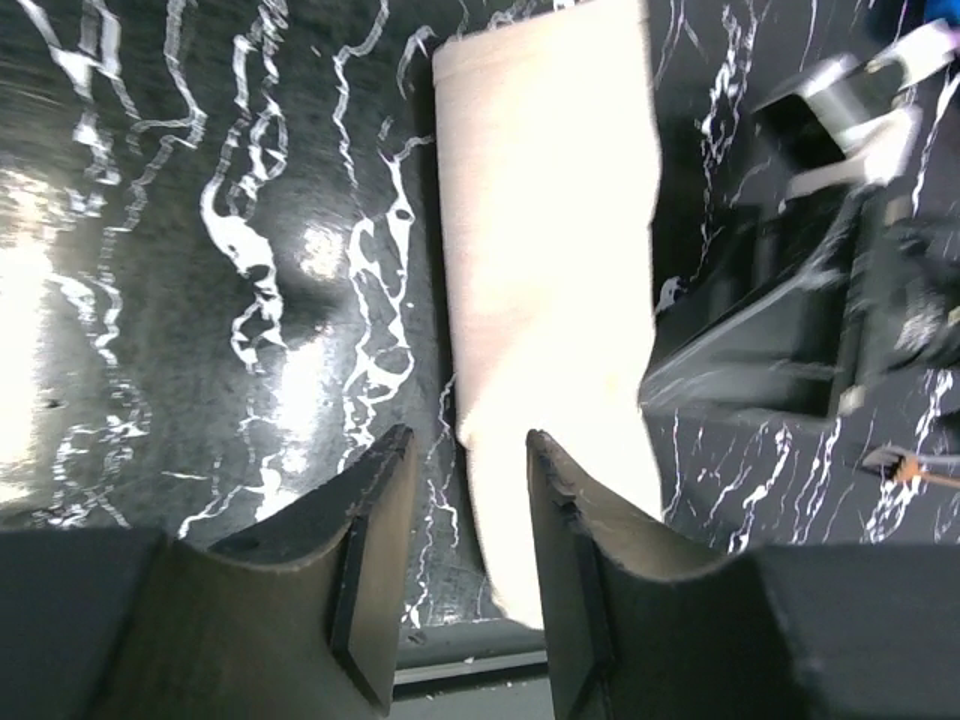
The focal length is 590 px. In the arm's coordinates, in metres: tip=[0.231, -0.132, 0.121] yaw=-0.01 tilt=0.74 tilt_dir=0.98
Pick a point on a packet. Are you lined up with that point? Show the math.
Packet: pixel (548, 225)
Going straight down, the gripper lands at: (358, 345)
Gap right in the image ≈ 0.065 m
Gap up in the image ≈ 0.051 m
Image right, in the arm's axes = (cos(yaw), sin(yaw)) = (cos(-0.01), sin(-0.01)) = (1.000, -0.010)
Image up, in the arm's axes = (-sin(yaw), cos(yaw)) = (0.010, 1.000)
Move = gap right × image right + gap up × image up = 0.065 × (1.000, -0.010) + 0.051 × (0.010, 1.000) = (0.066, 0.050) m
Target = tip + move = (0.231, -0.132) + (0.066, 0.050) = (0.297, -0.082) m
Distance to move = √(0.066² + 0.050²) = 0.083 m
Lined up (within 0.02 m)? 0.083 ≥ 0.02, so no
